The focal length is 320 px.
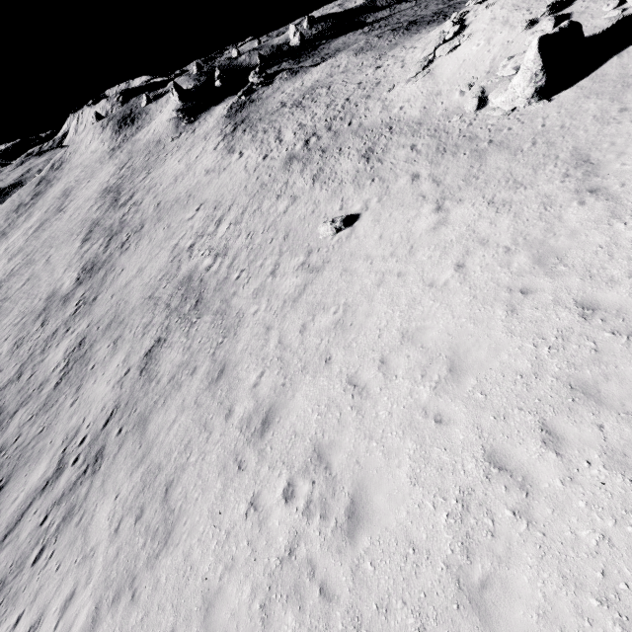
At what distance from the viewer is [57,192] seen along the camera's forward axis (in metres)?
64.2

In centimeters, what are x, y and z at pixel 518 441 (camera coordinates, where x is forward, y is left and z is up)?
(608, -391, -242)

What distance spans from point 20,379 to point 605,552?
29410 millimetres

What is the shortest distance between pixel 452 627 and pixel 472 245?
31.6ft

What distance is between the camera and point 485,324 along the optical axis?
8273mm

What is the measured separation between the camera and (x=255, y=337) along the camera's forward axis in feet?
45.5

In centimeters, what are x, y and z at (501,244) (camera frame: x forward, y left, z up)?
(987, -578, 224)

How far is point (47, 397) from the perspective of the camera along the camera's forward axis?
61.4 feet

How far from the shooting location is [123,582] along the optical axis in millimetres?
9031

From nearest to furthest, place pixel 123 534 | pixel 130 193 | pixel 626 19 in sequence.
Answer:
pixel 123 534 < pixel 626 19 < pixel 130 193

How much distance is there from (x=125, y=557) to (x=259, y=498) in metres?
5.02

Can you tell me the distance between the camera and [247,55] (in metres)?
78.1

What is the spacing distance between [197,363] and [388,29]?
51.5m

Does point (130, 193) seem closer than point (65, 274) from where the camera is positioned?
No

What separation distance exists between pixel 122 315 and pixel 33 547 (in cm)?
1378

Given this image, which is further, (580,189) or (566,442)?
(580,189)

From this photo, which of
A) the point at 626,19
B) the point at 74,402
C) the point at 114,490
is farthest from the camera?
the point at 74,402

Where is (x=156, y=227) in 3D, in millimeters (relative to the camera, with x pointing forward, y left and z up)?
(29406, 14841, 8225)

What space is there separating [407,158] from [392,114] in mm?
6593

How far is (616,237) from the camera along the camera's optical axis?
7.85 metres

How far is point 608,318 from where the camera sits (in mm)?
6688

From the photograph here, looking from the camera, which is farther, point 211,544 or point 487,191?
point 487,191

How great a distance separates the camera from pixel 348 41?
65062mm
